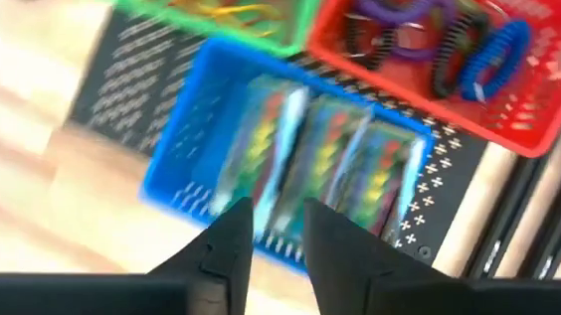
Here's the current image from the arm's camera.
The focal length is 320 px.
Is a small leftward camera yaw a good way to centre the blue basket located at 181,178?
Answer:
yes
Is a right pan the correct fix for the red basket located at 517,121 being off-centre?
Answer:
yes
